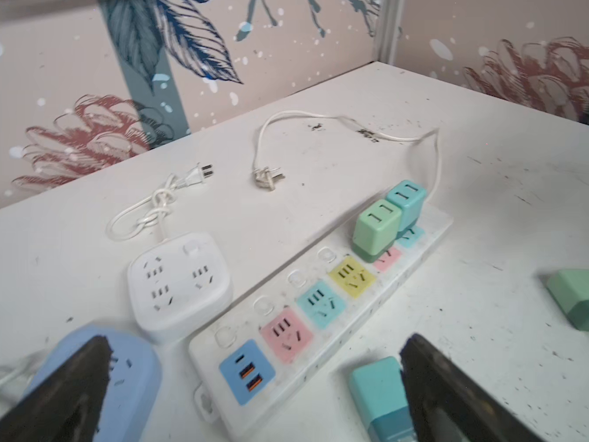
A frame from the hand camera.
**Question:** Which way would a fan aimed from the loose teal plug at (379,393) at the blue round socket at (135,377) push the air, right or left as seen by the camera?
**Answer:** left

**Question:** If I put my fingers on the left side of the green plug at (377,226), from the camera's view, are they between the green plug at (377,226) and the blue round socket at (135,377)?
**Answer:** yes

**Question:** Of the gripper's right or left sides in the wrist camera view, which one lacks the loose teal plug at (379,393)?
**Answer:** left

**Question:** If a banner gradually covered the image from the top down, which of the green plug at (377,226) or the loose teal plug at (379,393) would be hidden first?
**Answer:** the green plug

